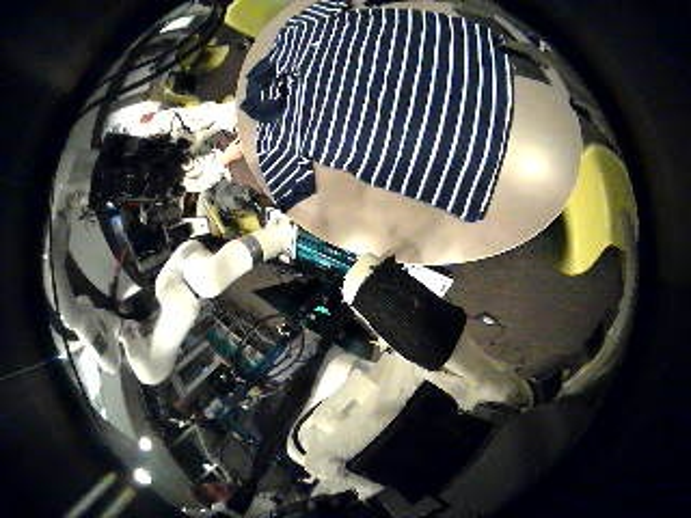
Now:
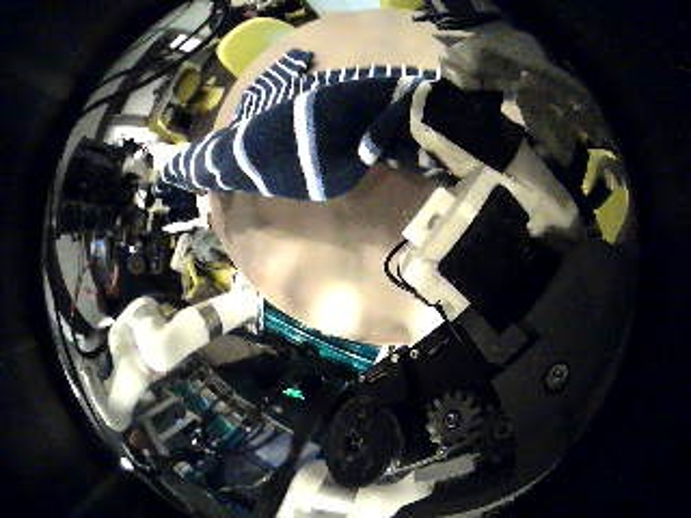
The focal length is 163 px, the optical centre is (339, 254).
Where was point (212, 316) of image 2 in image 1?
[255, 244]
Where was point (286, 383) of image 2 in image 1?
[318, 297]
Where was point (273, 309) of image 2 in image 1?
[305, 240]
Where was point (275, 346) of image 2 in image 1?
[305, 274]
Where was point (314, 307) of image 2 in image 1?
[346, 233]
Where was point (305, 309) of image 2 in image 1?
[338, 235]
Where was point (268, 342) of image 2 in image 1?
[300, 270]
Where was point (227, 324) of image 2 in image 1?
[267, 253]
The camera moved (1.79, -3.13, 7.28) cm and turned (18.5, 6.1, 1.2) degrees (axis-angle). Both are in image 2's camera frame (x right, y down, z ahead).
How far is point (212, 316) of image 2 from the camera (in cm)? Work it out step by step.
Same point in image 1: (255, 244)
Lens distortion: too large to triangulate
Depth by eye ≈ 29.7 cm
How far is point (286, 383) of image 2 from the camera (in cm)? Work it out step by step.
Same point in image 1: (318, 297)
Lens distortion: too large to triangulate
Depth by eye ≈ 27.8 cm
